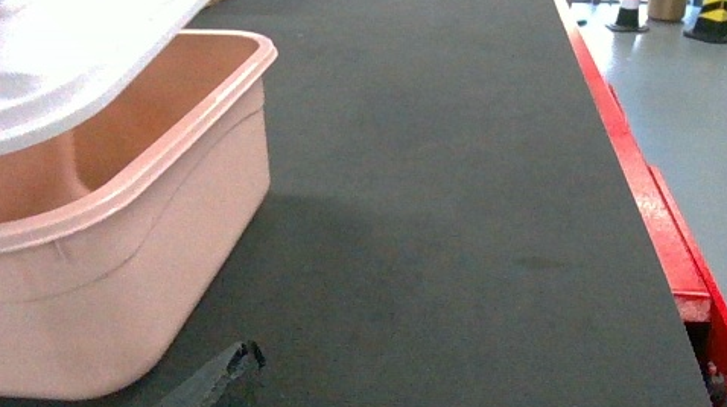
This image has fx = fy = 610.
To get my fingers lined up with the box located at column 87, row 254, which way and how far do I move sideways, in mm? left by 189
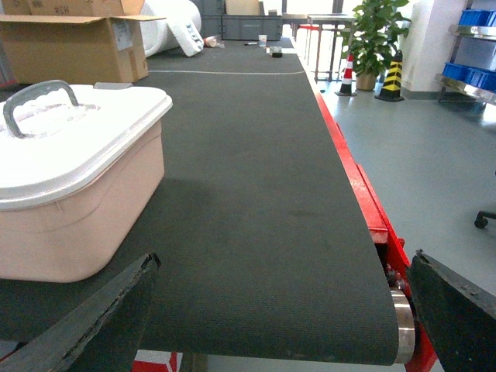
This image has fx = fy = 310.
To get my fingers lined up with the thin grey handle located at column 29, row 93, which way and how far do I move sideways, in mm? left by 279
